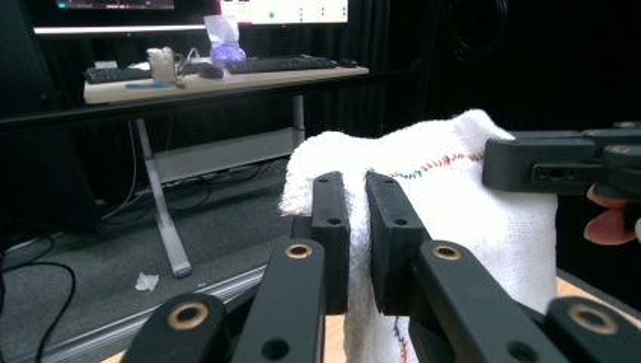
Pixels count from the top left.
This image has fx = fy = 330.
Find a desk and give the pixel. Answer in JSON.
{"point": [229, 79]}
